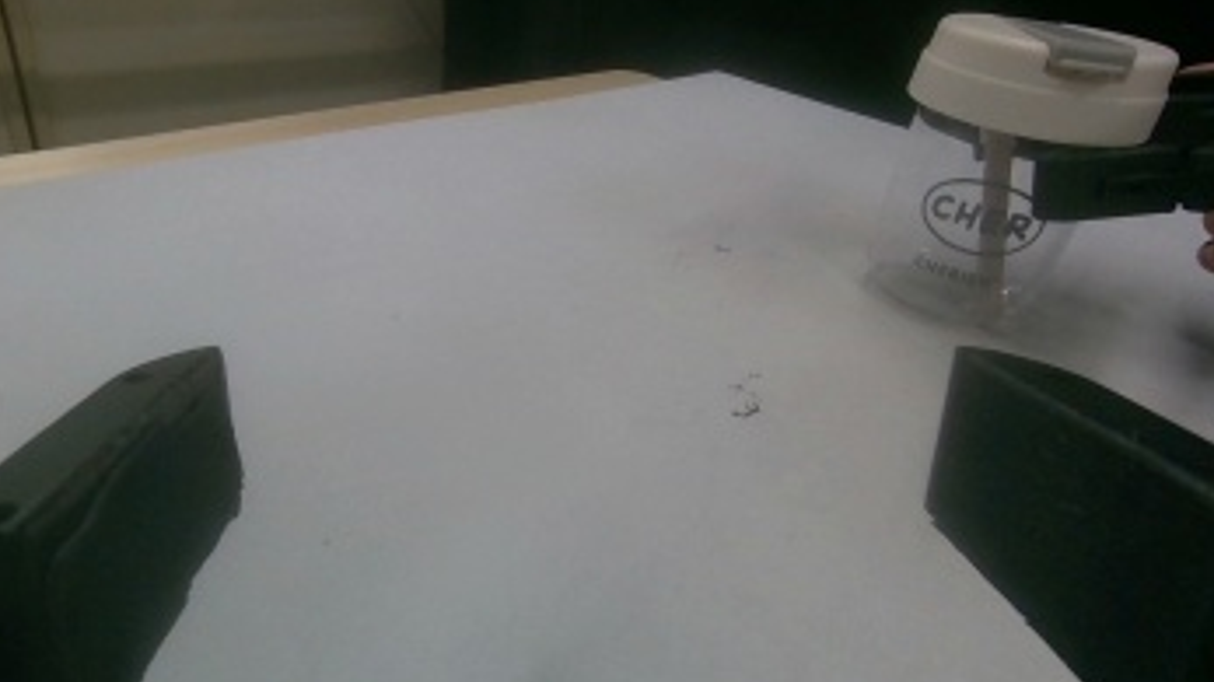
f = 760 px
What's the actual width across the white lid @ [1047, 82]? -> 43 millimeters
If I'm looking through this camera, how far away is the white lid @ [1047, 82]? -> 269 millimeters
